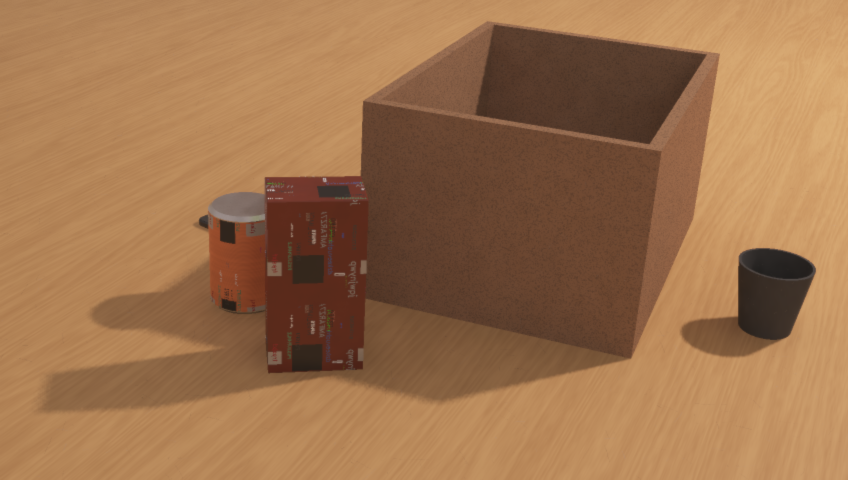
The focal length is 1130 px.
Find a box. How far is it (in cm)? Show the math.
Location: (315, 273)
Edge pixels: (316, 177), (316, 370)
Size in the image = 370 - 177 = 193 px
Real size ≈ 18.4 cm
Depth = focal length · real size / size in the image = 1130 · 18.4 / 193 = 107.7 cm
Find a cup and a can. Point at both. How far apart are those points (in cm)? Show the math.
Cup: at (771, 296), depth ≈ 115.7 cm
Can: at (237, 252), depth ≈ 114.2 cm
Gap in the image plane ≈ 54.4 cm
Depth gap = 115.7 - 114.2 = 1.5 cm
Total distance = √(gap in the image plane² + depth gap²) = √(54.4² + 1.5²) = 54.4 cm
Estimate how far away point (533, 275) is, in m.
1.14
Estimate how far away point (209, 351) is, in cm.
110.3
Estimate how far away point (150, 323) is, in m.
1.15
